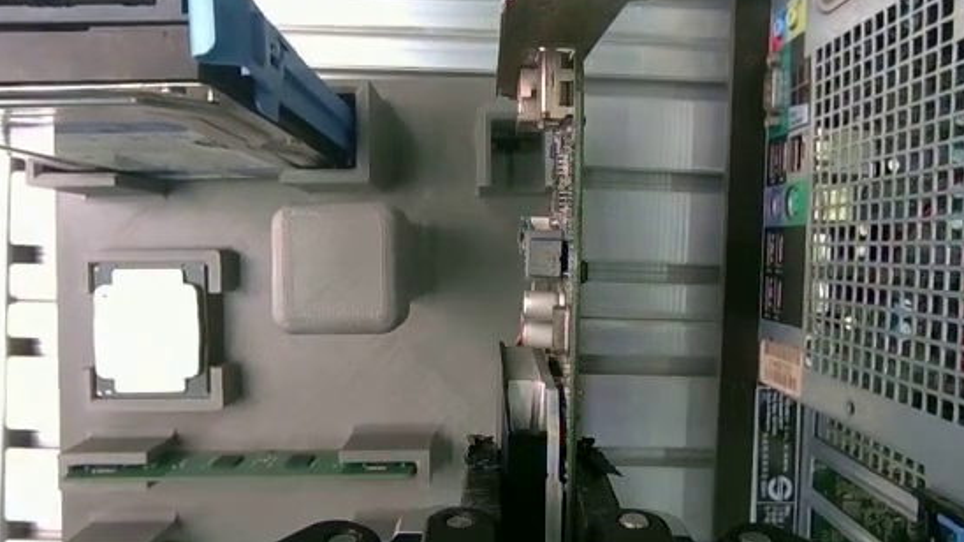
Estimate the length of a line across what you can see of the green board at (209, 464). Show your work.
True span: about 13.3 cm
Edge pixels: (72, 467), (410, 462)
Span in the image = sqrt((410 - 72)^2 + (467 - 462)^2) = 338 px
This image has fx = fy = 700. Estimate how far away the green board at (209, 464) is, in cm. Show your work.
Depth = focal length * true span / span in the image = 700 * 13.3 / 338 = 27.5 cm
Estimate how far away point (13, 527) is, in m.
0.300
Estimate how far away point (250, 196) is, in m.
0.289
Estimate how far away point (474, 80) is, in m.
0.295
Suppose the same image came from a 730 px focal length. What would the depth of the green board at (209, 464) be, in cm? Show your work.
Depth = focal length * true span / span in the image = 730 * 13.3 / 338 = 28.7 cm
